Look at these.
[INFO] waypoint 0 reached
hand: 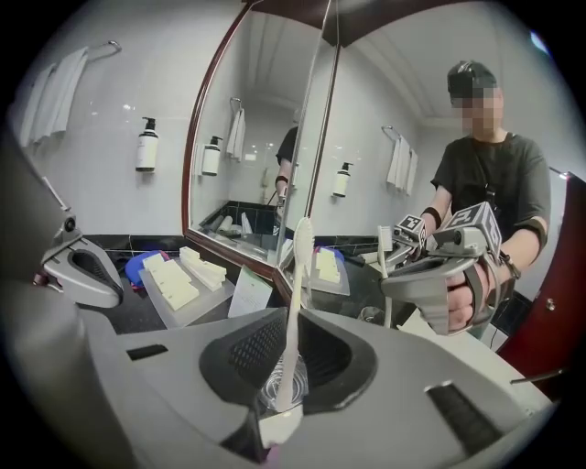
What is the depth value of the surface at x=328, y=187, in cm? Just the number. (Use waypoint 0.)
64.4
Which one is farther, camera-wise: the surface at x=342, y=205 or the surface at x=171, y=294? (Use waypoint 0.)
surface at x=342, y=205
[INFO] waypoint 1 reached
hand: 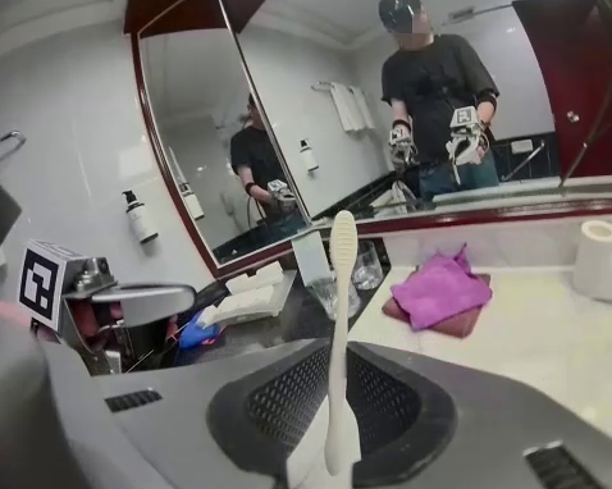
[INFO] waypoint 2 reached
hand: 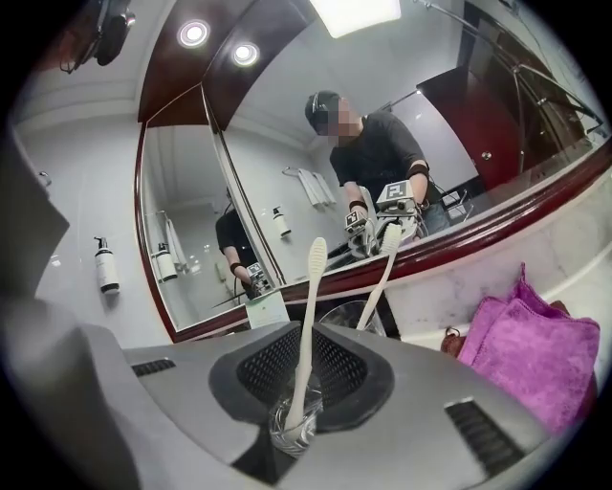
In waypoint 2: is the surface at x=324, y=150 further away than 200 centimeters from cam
No.
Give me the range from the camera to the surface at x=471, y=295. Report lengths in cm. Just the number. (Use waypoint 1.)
23.0
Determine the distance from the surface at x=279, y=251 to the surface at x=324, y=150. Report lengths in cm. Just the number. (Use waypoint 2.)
146.6
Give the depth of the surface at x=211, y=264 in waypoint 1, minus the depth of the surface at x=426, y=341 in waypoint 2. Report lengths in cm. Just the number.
52.7
